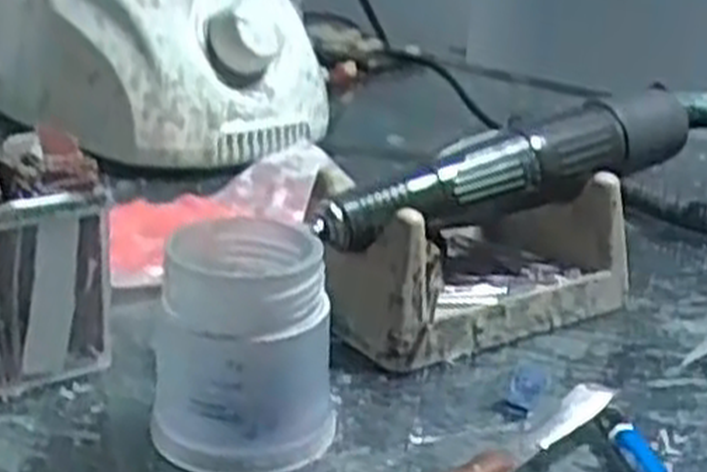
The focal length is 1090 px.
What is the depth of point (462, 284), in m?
0.325
